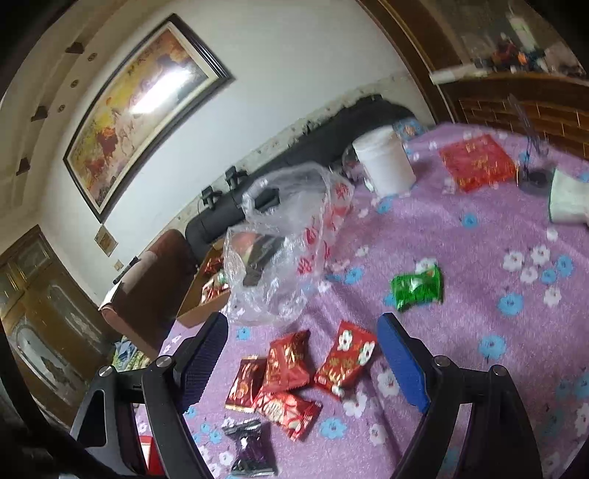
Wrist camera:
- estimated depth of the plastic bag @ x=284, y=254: 0.32 m
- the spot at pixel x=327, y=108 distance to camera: 1.37 m
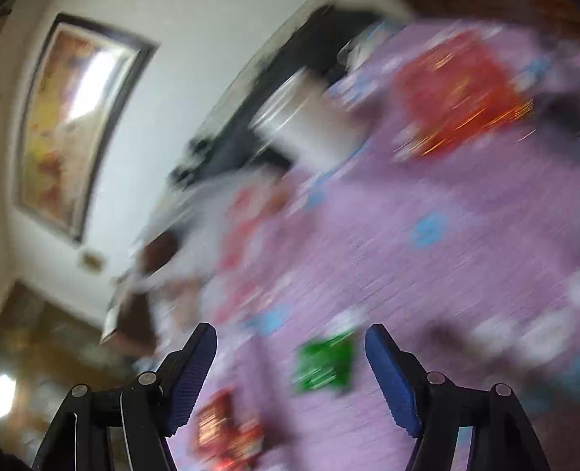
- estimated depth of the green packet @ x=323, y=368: 0.15 m
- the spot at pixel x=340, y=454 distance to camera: 0.11 m
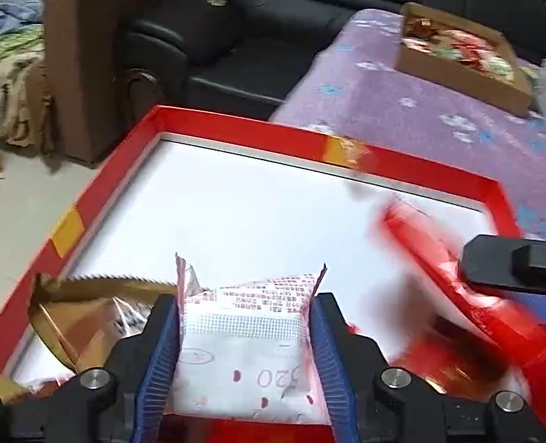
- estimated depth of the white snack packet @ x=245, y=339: 0.11 m
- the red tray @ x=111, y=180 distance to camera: 0.22 m
